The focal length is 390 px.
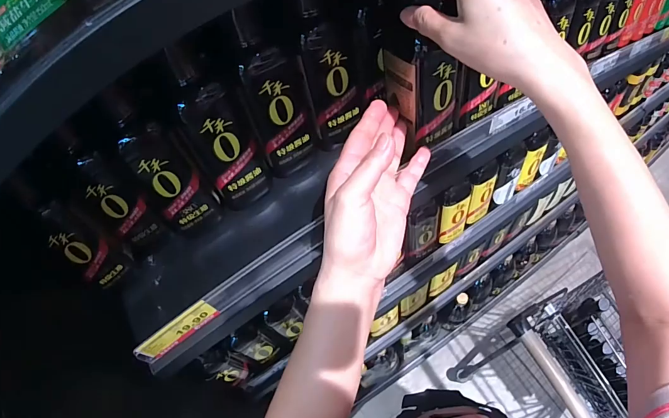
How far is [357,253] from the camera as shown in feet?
0.96

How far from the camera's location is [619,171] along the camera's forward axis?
205 mm

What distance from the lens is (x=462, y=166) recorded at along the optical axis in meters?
0.44

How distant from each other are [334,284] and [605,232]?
21.4 centimetres

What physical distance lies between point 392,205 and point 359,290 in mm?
78

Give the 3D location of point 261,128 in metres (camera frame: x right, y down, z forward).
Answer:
(-0.073, -0.080, 0.374)

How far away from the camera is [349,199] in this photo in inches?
11.28

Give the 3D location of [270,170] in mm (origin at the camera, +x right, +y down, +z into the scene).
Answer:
(-72, -44, 428)

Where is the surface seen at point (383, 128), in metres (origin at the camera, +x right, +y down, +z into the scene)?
(0.044, -0.076, 0.354)

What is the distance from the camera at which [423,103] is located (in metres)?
0.35

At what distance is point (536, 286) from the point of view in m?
1.39

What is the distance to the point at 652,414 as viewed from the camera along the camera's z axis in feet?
0.52

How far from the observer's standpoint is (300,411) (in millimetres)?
325

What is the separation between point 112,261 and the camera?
1.234 ft
